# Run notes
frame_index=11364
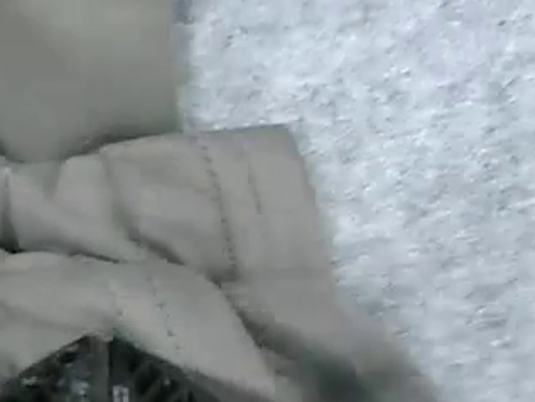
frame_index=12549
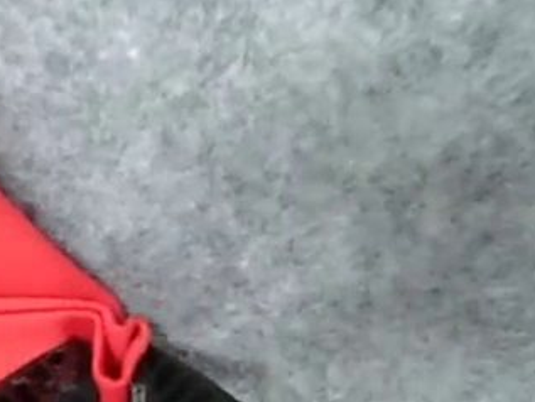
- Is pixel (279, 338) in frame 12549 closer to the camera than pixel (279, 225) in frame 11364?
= yes
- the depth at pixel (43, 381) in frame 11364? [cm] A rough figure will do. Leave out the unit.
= 11
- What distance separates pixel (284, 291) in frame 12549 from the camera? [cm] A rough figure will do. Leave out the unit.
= 11
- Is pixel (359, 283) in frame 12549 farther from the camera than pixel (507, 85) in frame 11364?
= no
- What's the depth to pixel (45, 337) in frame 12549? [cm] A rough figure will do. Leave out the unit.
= 11
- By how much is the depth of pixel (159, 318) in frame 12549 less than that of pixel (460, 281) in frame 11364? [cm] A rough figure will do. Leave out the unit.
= 5
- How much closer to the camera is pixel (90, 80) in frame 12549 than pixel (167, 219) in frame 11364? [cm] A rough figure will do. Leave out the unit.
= 4
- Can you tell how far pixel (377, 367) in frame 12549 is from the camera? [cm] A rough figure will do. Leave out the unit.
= 12
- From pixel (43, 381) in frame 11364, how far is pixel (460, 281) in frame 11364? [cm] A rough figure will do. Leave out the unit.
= 9
